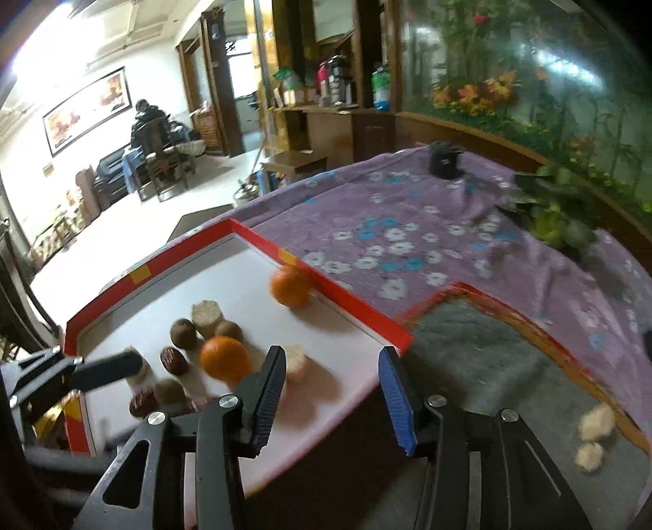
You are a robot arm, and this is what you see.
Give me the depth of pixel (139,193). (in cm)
The depth is 250.2 cm.
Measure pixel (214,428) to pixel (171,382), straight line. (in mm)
Around 114 mm.
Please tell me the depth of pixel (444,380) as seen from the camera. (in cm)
I'd say 16.2 cm.
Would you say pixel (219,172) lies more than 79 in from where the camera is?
Yep
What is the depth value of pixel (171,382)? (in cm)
Somewhere near 14.3 cm.
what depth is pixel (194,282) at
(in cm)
24.6 cm from the camera.
